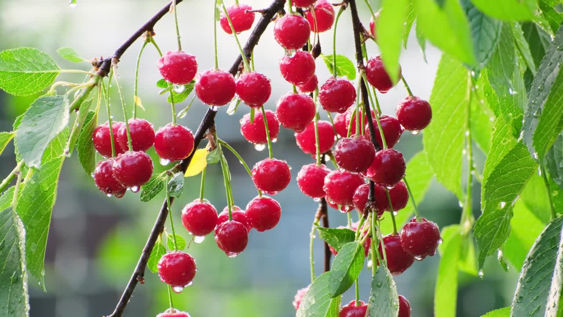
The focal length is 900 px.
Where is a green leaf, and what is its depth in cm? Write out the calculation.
Position in the image: (447, 124)
Edges: (446, 187), (450, 57)
Size in the image = √((450 - 446)² + (187 - 57)²) = 130 px
Actual size ≈ 7.9 cm
Depth = focal length × actual size / size in the image = 900 × 7.9 / 130 = 54.7 cm
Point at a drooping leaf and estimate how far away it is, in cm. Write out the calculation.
Position in the image: (41, 127)
Edges: (23, 159), (58, 96)
Size in the image = √((58 - 23)² + (159 - 96)²) = 72 px
Actual size ≈ 3.2 cm
Depth = focal length × actual size / size in the image = 900 × 3.2 / 72 = 40.0 cm
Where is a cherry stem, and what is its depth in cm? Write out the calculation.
Position in the image: (267, 133)
Edges: (262, 105), (272, 158)
Size in the image = √((272 - 262)² + (158 - 105)²) = 54 px
Actual size ≈ 2.9 cm
Depth = focal length × actual size / size in the image = 900 × 2.9 / 54 = 48.3 cm
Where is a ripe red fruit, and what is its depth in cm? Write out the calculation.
Position in the image: (420, 238)
Edges: (404, 225), (435, 250)
Size in the image = √((435 - 404)² + (250 - 225)²) = 40 px
Actual size ≈ 1.9 cm
Depth = focal length × actual size / size in the image = 900 × 1.9 / 40 = 42.8 cm
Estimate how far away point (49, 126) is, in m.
0.401
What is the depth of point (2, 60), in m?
0.469
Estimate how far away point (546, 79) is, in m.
0.380
